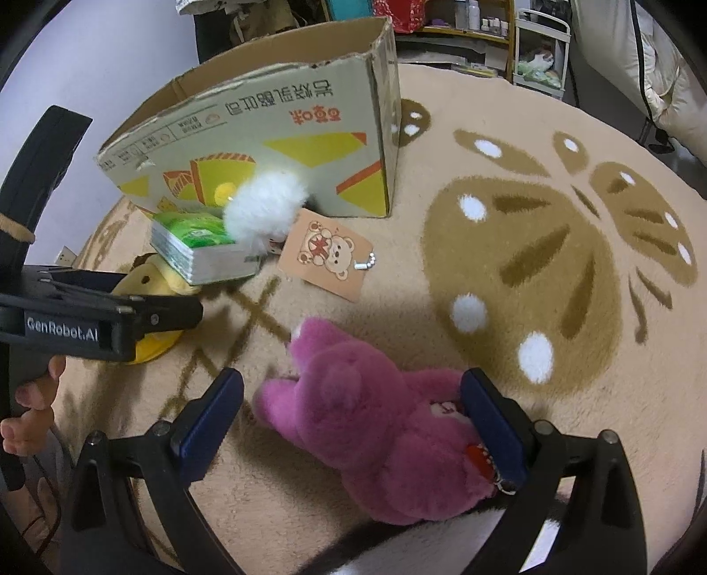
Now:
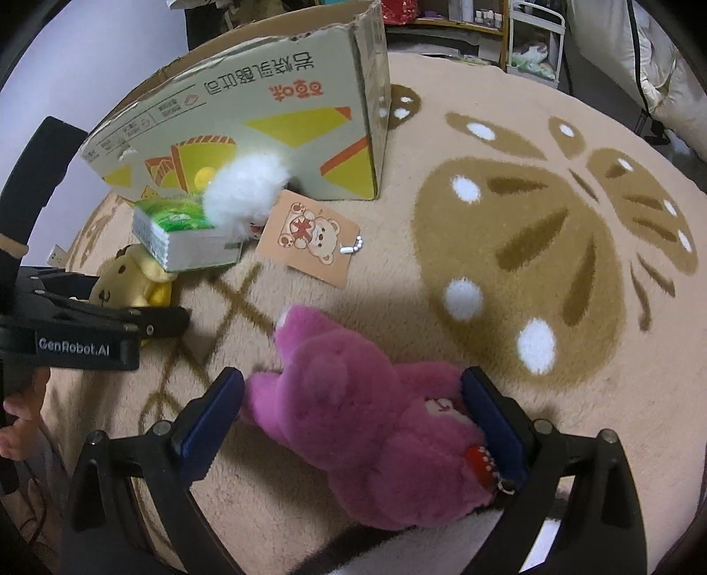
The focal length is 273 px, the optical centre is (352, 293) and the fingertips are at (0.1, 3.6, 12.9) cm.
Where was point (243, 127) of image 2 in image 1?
[262, 147]
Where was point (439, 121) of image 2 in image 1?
[448, 139]
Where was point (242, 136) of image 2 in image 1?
[261, 154]
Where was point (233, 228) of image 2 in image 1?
[252, 242]
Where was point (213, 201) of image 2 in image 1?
[235, 217]
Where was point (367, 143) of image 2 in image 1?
[381, 165]
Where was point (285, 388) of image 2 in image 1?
[302, 394]
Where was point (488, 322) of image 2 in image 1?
[491, 334]
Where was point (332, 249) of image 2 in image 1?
[347, 265]
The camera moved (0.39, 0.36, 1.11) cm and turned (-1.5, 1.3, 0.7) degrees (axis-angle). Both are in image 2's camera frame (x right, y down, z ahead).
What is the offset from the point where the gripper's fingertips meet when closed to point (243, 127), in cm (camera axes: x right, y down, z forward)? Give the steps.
In image 1: (262, 147)
Lens distortion: too large to triangulate
Depth ≈ 11.7 cm
Right of the camera ≈ -5.8 cm
Down from the camera ≈ -8.8 cm
Offset = (right, down, depth) - fingertips = (-5.8, -8.8, 11.7) - (0.1, 3.6, 12.9) = (-5.9, -12.4, -1.2) cm
Between the fingers? no
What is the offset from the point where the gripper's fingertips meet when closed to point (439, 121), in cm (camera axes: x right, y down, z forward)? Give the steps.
In image 1: (448, 139)
Lens distortion: too large to triangulate
Depth ≈ 19.6 cm
Right of the camera ≈ 7.6 cm
Down from the camera ≈ -15.0 cm
Offset = (right, down, depth) - fingertips = (7.6, -15.0, 19.6) - (0.1, 3.6, 12.9) = (7.5, -18.6, 6.7) cm
Between the fingers? no
